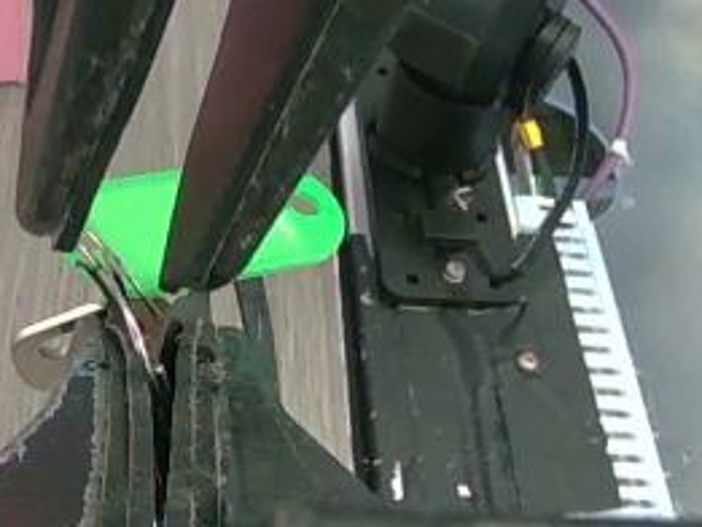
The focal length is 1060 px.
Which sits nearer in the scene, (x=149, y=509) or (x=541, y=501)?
(x=149, y=509)

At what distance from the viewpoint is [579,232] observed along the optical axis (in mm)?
569

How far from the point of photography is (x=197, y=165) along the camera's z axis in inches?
4.88

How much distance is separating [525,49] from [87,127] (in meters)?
0.379

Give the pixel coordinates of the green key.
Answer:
(270, 227)

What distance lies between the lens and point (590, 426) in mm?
499

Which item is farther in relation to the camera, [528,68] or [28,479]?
[528,68]

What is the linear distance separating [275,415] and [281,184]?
0.025 m

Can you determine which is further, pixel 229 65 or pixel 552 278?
pixel 552 278

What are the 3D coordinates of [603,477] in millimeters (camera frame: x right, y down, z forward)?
(108, 93, 485)

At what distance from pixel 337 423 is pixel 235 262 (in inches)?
14.31

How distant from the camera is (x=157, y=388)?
120 mm

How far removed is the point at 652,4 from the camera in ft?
2.272

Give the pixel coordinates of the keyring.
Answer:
(52,342)

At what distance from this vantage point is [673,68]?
2.161 ft

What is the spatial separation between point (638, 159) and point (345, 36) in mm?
527

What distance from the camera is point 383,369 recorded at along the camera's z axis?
1.617 feet

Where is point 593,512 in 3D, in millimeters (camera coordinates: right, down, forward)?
(101, 106, 475)

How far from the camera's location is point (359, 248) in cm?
52.8
